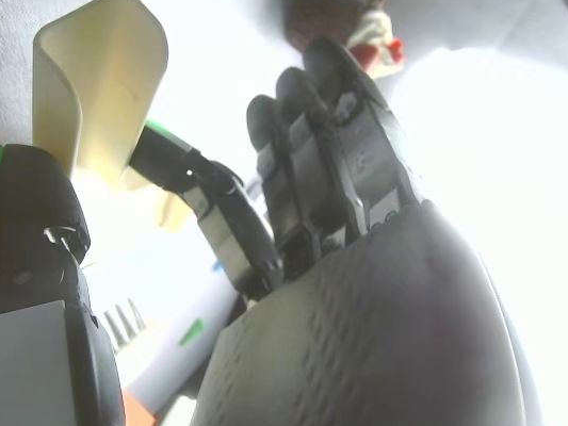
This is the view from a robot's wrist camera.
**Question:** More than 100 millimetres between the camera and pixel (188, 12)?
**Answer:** yep

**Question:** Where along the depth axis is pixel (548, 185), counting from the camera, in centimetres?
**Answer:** 30.1

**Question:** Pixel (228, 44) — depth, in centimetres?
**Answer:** 21.5

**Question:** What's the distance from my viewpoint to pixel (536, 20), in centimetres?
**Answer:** 23.3

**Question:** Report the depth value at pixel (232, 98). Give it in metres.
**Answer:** 0.255

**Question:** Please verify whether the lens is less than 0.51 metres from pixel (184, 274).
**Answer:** yep

